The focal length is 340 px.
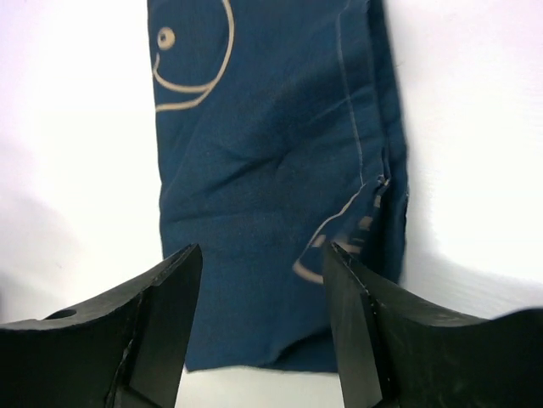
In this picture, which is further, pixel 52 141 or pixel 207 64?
pixel 52 141

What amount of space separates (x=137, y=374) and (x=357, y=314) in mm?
57

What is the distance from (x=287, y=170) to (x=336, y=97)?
69mm

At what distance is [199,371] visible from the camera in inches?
12.38

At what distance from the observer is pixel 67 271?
1.301ft

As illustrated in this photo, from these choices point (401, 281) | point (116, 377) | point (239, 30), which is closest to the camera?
point (116, 377)

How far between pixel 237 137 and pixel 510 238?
0.218 meters

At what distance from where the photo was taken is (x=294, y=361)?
271 millimetres

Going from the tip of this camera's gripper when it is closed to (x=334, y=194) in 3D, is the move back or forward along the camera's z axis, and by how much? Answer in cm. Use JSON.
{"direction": "forward", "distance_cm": 11.6}

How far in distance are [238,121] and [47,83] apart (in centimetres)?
30.3

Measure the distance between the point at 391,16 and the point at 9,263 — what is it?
0.534 metres

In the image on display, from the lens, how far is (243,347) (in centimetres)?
29.5

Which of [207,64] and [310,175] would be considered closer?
[310,175]

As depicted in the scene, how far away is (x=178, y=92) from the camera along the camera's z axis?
332mm

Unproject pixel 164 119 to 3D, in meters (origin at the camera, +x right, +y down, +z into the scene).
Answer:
(-0.110, -0.088, 0.338)

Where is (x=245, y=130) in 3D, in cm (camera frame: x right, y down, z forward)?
(-2.4, -6.5, 28.9)

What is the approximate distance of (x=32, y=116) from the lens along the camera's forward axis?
1.429 feet

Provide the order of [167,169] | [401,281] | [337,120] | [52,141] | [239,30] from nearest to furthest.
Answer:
[401,281] → [337,120] → [239,30] → [167,169] → [52,141]

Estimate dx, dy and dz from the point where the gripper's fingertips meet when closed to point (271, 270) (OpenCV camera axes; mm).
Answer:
(4, 35, 137)

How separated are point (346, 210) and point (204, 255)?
0.462 ft

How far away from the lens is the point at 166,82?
1.108ft

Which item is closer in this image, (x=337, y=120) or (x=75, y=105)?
(x=337, y=120)

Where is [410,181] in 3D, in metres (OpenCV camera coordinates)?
(0.100, -0.018, 0.243)

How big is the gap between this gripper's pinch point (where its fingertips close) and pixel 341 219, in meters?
0.124

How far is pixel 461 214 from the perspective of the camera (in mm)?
229

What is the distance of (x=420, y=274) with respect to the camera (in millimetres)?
238

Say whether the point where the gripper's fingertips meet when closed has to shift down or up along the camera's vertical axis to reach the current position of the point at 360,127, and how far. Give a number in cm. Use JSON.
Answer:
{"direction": "up", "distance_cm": 8.0}
